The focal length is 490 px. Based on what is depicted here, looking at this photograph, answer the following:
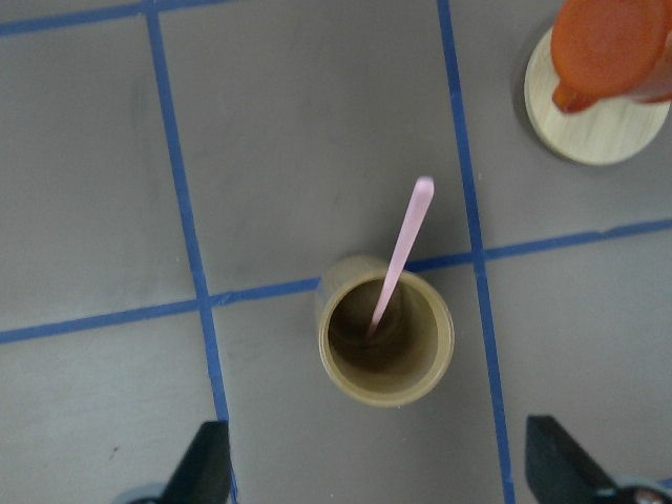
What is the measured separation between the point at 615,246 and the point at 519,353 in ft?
0.416

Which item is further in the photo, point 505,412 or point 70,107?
point 505,412

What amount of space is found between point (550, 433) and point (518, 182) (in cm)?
32.1

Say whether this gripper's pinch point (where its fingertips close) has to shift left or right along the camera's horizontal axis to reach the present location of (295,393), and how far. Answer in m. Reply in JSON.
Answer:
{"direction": "left", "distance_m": 0.048}

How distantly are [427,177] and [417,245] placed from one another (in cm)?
5.7

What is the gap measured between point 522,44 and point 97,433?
48.3 cm

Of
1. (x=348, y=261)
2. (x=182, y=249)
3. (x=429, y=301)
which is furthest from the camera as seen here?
(x=182, y=249)

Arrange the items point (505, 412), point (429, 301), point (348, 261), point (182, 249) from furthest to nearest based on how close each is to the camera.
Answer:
1. point (505, 412)
2. point (182, 249)
3. point (348, 261)
4. point (429, 301)

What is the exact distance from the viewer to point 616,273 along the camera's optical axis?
430 millimetres

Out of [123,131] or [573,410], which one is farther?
[573,410]

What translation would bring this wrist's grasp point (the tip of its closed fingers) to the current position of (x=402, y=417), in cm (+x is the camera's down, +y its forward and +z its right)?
(8.6, 26.5, 4.4)

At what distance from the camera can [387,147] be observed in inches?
16.07

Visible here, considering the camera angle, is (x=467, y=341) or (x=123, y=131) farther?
(x=467, y=341)

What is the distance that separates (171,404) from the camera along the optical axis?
1.347ft

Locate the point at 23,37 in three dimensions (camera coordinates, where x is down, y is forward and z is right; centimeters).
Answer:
(-17.0, 38.3, -24.9)

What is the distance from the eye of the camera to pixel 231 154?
0.400m

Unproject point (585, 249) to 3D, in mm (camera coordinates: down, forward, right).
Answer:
(-2, 426, 216)

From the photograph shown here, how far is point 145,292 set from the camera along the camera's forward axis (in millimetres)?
403

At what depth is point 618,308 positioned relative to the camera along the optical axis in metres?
0.432

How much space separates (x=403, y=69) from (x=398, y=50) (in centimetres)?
1.6

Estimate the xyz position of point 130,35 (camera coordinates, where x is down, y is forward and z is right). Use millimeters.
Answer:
(-173, 388, -165)

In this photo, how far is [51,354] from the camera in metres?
0.401

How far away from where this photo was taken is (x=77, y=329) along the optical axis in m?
0.401

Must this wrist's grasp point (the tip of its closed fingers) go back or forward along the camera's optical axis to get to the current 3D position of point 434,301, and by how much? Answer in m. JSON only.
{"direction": "forward", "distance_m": 0.131}

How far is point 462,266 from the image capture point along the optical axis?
419 mm

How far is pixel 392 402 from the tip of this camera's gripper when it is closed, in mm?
134

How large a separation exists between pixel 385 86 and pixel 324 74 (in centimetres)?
5.1
